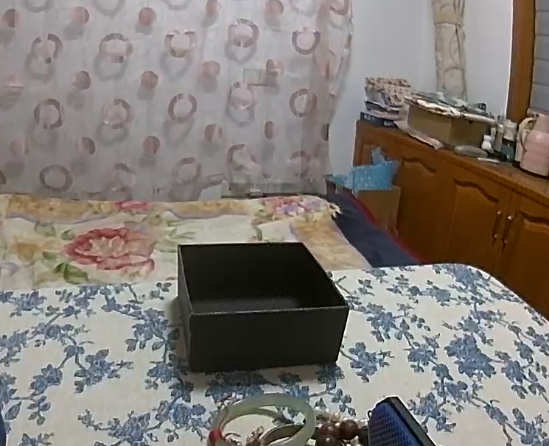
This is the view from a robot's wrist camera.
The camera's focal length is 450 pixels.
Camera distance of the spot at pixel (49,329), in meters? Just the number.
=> 0.369
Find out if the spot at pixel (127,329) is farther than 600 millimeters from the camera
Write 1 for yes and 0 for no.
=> 0
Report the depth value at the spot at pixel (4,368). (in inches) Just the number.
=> 12.1
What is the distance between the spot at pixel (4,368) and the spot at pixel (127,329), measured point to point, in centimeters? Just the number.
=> 11.9
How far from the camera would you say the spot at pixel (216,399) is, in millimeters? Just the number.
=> 317
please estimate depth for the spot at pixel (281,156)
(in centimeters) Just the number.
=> 239.0
